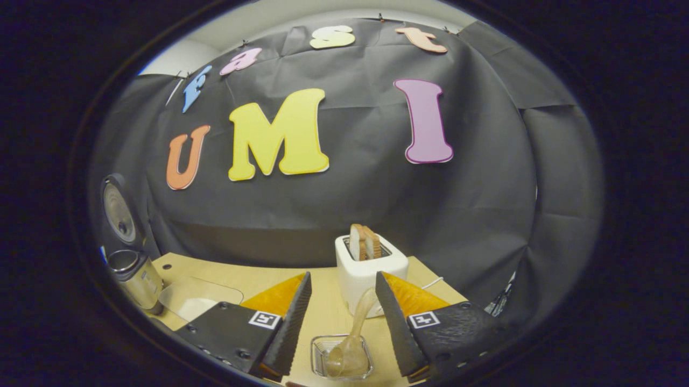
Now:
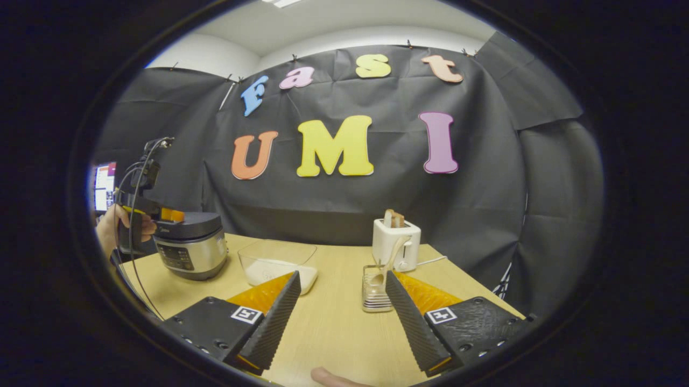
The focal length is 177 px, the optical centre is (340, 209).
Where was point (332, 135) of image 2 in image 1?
[270, 119]
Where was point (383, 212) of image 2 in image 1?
[348, 226]
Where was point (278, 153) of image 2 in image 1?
[210, 153]
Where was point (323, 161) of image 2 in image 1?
[258, 157]
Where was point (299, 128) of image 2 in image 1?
[231, 116]
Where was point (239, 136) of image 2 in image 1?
[174, 137]
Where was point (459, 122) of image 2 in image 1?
[449, 94]
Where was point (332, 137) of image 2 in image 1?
[270, 122]
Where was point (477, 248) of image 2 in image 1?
[477, 259]
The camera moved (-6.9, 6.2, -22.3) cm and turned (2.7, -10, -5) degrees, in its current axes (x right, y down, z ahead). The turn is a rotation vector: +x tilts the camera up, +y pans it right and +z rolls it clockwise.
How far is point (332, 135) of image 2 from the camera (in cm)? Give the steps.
Match in image 1: (270, 119)
Lens distortion: too large to triangulate
Estimated depth ≈ 72.5 cm
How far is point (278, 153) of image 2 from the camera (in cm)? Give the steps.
Match in image 1: (210, 153)
Lens distortion: too large to triangulate
Estimated depth ≈ 81.2 cm
